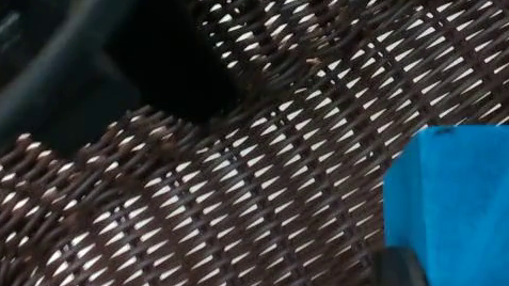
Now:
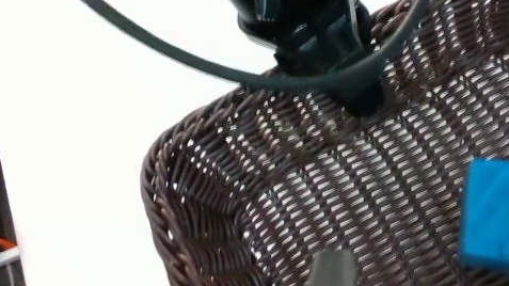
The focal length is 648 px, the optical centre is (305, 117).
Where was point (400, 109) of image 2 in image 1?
[277, 99]
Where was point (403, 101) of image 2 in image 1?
[283, 86]
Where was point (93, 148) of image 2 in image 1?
out of view
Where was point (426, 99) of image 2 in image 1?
[317, 81]
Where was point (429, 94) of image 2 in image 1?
[322, 72]
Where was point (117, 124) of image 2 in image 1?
out of view
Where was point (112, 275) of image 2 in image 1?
out of view
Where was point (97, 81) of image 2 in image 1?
out of view
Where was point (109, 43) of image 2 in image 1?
out of view
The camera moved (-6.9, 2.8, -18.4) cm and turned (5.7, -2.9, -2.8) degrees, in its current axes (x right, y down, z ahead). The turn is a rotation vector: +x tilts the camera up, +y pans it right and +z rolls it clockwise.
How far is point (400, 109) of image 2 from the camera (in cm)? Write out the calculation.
Match in image 1: (277, 99)
Lens distortion: small
Corrected for the turn = (277, 99) rotated by (-5.7, 2.9, 2.8) degrees = (309, 163)
Shift in x = 309 - 400 = -91 px
Pixels from centre = 309 - 305 = 4 px
Depth = (focal length * move right - pixels from centre * move ahead) / shift = (648 * (-6.9) - 4 * (-18.4)) / (-91) = (-4471.2 - (-73.6)) / (-91) = -4397.6 / (-91) = 48.3 cm
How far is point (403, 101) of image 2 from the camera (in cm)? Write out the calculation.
Match in image 1: (283, 86)
Lens distortion: small
Corrected for the turn = (283, 86) rotated by (-5.7, 2.9, 2.8) degrees = (316, 150)
Shift in x = 316 - 403 = -87 px
Pixels from centre = 316 - 305 = 11 px
Depth = (focal length * move right - pixels from centre * move ahead) / shift = (648 * (-6.9) - 11 * (-18.4)) / (-87) = (-4471.2 - (-202.4)) / (-87) = -4268.8 / (-87) = 49.1 cm
